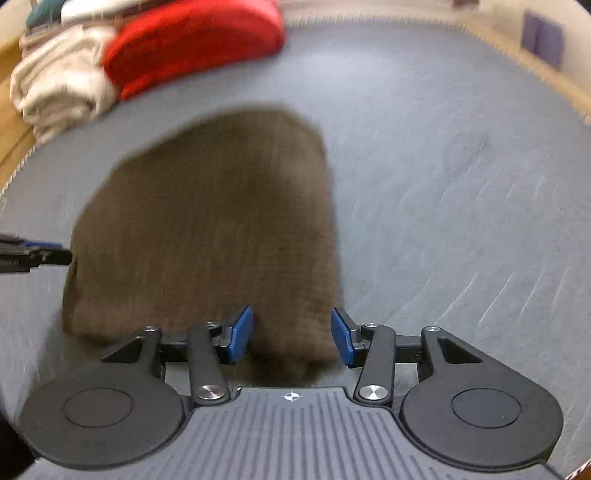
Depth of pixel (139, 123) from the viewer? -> Looks like 0.597 m.
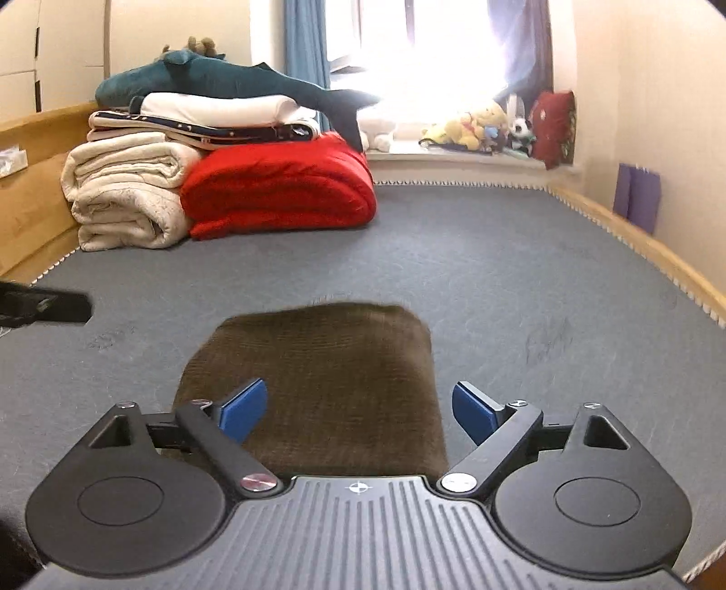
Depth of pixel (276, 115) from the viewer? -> Looks like 0.919 m.
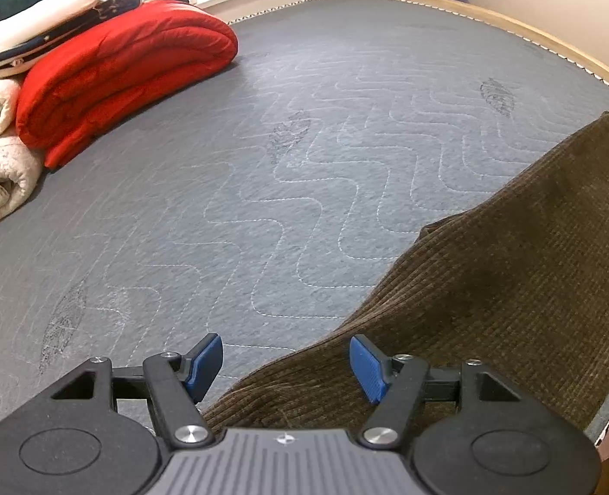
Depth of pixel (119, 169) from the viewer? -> Looks like 0.547 m.
